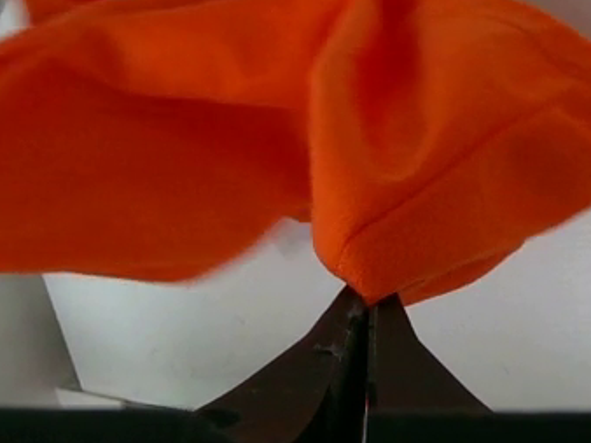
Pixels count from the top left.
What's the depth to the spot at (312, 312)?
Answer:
~17 inches.
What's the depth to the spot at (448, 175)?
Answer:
~6 inches.
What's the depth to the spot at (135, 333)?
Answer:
~26 inches.
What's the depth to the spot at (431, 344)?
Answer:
~14 inches.
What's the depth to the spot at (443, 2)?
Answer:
~9 inches.
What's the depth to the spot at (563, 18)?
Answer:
~10 inches.
